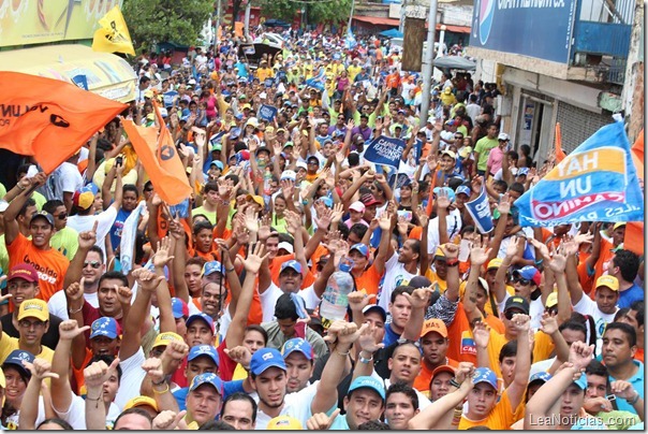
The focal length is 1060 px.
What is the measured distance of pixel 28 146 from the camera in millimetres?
8859

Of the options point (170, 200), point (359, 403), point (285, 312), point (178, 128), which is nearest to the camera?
point (359, 403)

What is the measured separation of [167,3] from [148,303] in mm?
22890

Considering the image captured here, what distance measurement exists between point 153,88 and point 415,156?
7.21 metres

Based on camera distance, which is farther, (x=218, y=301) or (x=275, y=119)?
(x=275, y=119)

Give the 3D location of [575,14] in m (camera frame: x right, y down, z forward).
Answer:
(3.55, -2.85, 14.94)

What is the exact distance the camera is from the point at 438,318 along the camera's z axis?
7.27 m

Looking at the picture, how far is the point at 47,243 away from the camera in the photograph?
8.03 meters

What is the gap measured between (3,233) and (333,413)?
394 centimetres

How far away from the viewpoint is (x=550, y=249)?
9055 millimetres

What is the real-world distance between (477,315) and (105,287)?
253cm

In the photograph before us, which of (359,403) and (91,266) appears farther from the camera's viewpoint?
(91,266)

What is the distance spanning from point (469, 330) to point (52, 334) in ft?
9.13

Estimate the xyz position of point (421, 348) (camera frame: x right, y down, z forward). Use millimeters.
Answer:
(613, 830, 6691)

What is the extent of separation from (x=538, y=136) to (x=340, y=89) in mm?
7120

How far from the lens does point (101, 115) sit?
29.5 feet

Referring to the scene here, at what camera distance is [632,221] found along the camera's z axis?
7.28 metres

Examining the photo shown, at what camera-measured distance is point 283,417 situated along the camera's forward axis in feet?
16.6

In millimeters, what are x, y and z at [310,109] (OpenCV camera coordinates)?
(-257, -2065, 20281)

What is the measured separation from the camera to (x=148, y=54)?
1202 inches

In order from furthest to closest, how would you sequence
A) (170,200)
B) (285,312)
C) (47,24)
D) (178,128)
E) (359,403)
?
(47,24) > (178,128) > (170,200) > (285,312) > (359,403)

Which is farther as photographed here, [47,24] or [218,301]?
[47,24]

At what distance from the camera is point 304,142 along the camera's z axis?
14.3 m
